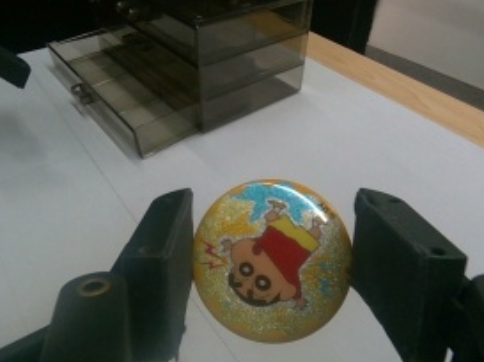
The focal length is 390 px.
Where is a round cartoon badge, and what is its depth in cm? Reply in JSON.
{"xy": [270, 238], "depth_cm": 8.5}
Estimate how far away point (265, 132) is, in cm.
37.2
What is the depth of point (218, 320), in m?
0.087
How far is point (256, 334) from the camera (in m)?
0.084
